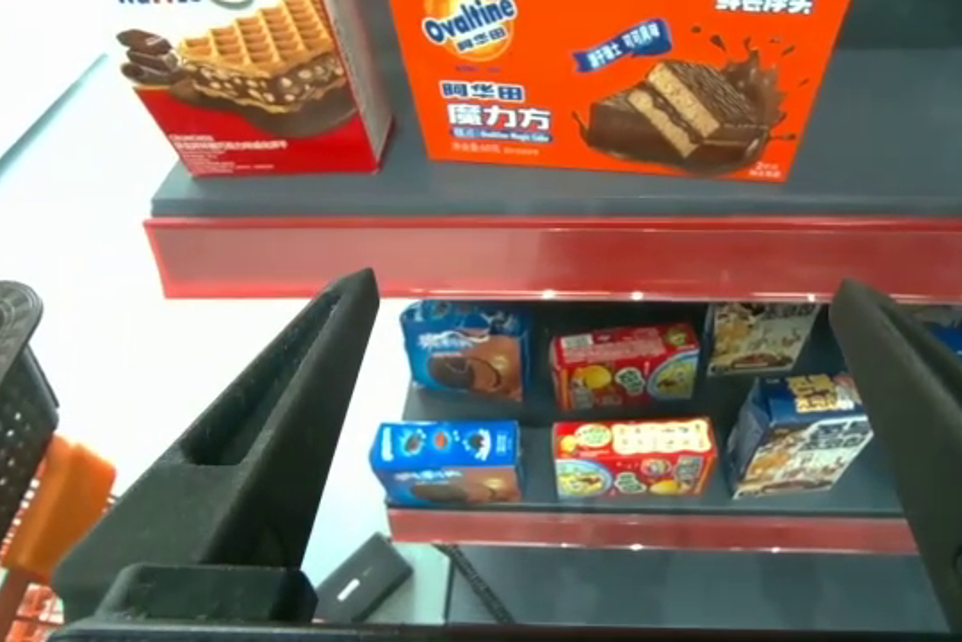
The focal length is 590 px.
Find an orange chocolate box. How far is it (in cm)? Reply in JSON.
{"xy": [611, 90], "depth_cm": 21.7}
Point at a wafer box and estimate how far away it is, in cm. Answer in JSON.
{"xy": [246, 81], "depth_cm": 22.3}
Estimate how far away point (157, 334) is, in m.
1.219
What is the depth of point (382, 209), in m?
0.249
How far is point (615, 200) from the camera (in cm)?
24.1
